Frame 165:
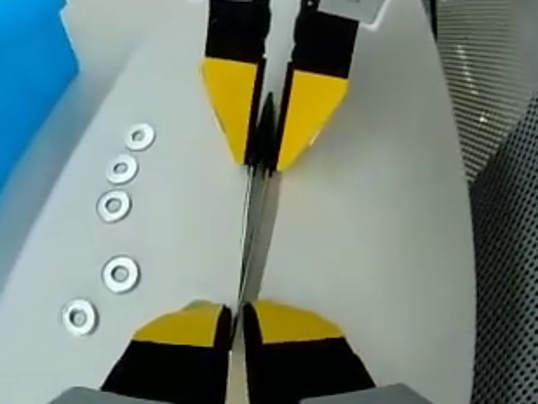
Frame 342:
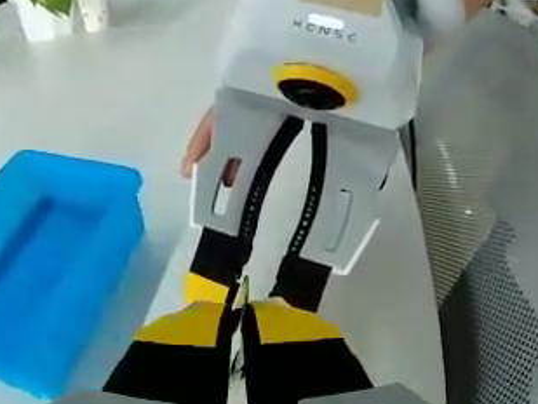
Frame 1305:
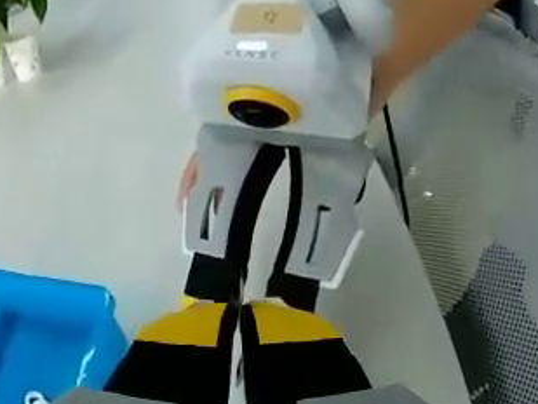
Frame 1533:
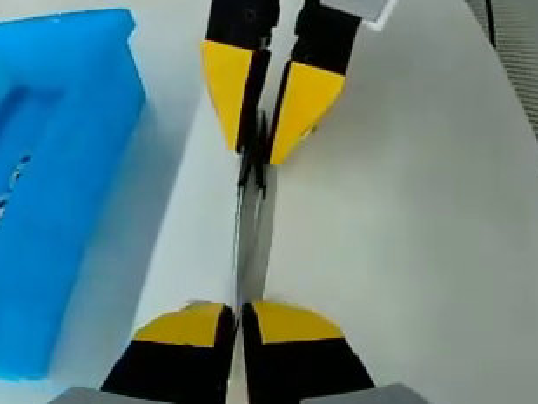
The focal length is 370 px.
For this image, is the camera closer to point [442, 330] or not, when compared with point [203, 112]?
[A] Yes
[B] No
A

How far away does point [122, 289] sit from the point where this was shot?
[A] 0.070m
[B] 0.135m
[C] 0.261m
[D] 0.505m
B

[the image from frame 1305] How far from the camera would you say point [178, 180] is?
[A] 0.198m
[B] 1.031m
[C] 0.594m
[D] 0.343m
D

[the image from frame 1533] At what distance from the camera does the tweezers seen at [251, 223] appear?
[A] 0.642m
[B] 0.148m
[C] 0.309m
B

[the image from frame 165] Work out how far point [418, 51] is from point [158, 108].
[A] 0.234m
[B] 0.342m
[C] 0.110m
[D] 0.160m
D

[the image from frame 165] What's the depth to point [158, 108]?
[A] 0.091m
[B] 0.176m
B

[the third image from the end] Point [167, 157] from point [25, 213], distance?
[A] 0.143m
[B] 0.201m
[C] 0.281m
A

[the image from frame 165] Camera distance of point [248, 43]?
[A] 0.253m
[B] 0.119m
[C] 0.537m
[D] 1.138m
B

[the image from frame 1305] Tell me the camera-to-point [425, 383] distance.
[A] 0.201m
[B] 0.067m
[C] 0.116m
A

